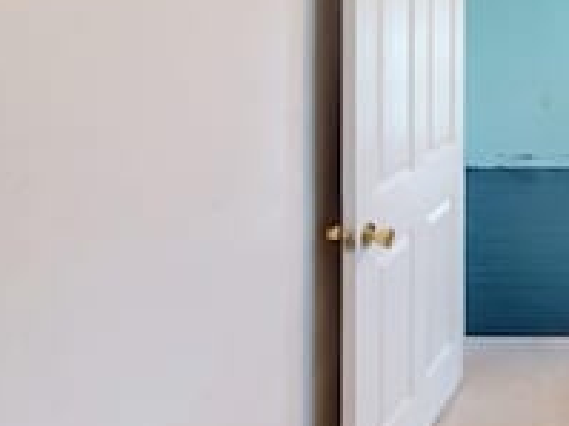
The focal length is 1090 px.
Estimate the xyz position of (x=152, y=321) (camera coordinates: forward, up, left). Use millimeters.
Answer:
(1754, -164, 190)

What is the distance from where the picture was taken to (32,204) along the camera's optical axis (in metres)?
1.39

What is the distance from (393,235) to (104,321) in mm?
1302

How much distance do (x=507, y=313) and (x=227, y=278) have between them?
118 inches

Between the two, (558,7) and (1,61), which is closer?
(1,61)

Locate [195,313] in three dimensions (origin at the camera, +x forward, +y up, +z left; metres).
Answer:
(1.94, -0.17, 0.14)

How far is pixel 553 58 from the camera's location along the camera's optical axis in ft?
32.6

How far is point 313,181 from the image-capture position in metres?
2.68

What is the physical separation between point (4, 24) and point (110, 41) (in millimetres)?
280

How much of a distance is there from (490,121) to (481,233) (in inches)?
138

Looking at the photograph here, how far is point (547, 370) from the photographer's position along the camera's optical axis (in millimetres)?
3948

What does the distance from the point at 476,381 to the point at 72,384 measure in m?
2.56

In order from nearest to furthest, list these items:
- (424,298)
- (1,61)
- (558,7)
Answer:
(1,61)
(424,298)
(558,7)

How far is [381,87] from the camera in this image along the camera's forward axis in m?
2.73

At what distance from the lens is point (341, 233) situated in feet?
8.50

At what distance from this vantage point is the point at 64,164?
146 centimetres

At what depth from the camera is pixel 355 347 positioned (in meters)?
2.63

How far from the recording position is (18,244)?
1362mm

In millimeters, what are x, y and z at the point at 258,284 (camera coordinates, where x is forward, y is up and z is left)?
(2284, -144, 44)

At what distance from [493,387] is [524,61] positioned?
22.1 ft

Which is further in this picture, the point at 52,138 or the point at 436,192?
the point at 436,192

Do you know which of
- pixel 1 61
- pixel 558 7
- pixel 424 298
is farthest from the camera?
pixel 558 7
